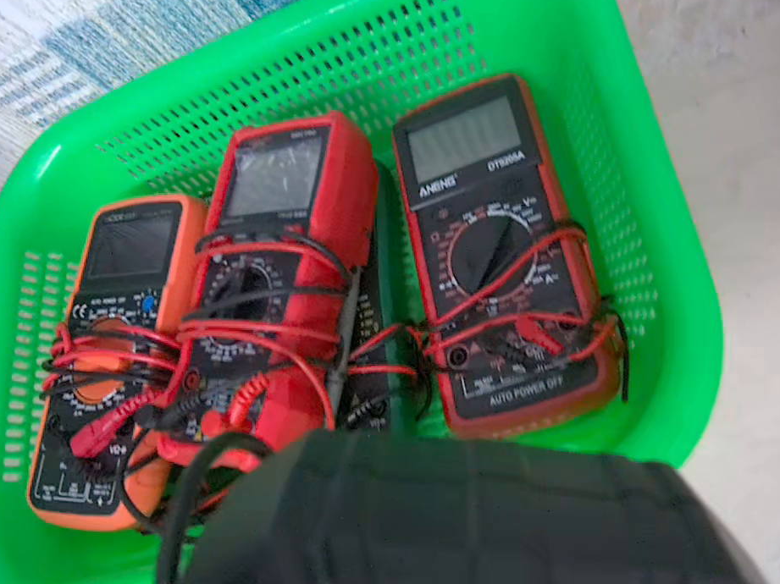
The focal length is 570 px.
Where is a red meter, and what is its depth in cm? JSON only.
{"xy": [525, 347], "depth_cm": 27.8}
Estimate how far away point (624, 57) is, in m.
0.239
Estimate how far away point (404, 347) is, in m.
0.314
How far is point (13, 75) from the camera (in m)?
0.402
